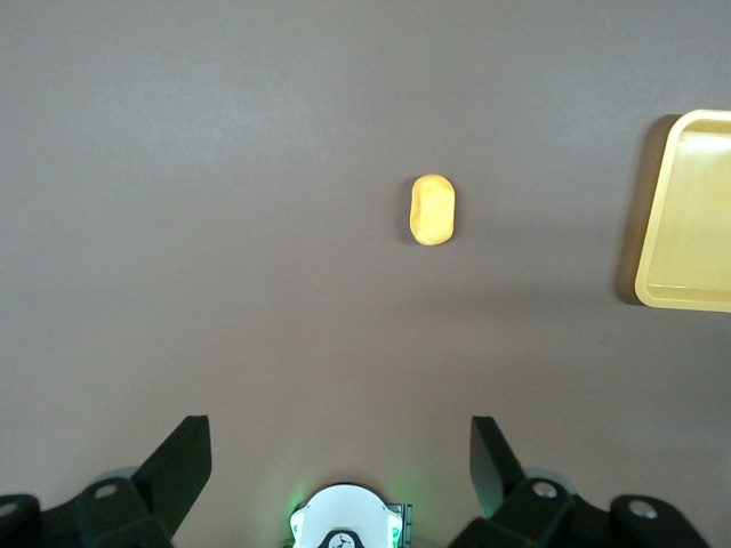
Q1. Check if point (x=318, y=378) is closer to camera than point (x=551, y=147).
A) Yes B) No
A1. B)

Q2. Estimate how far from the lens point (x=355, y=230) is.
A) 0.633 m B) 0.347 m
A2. A)

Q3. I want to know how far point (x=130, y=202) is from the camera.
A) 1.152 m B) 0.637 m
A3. B)

